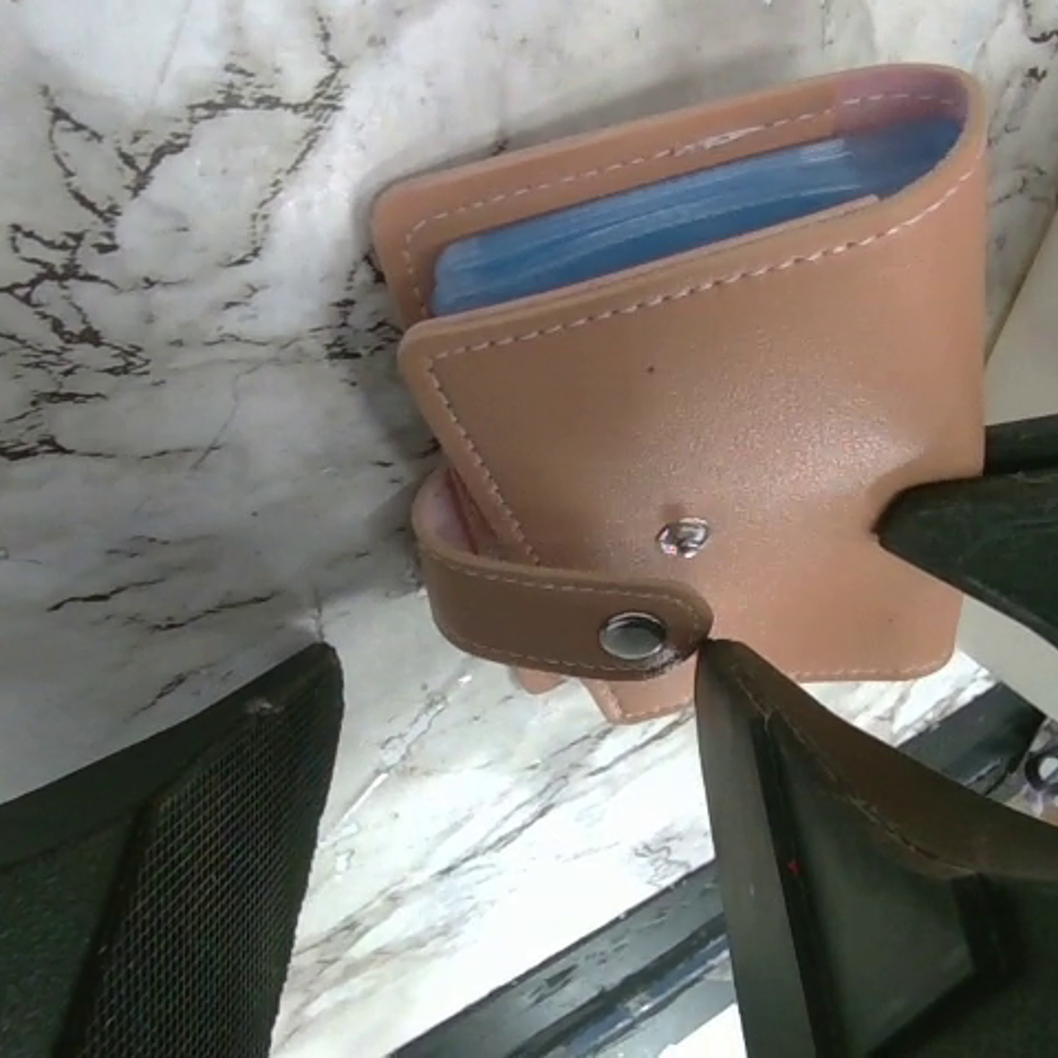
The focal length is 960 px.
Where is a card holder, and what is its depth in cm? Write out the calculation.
Position in the image: (721, 419)
Endpoints: (439, 443), (979, 359)
Span in pixels = √((979 − 439)² + (443 − 359)²) = 546 px
Physical span ≈ 7.4 cm
Distance = focal length × physical span / span in pixels = 960 × 7.4 / 546 = 13.0 cm
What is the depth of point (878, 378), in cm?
12.5
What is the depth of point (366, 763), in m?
0.17
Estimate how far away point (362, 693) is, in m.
0.16
